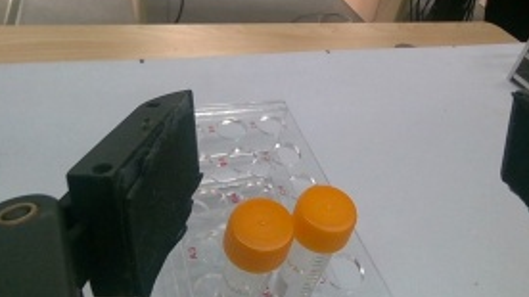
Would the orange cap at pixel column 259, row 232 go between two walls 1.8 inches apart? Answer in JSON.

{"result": true}

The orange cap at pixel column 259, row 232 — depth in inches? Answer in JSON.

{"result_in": 4.9}

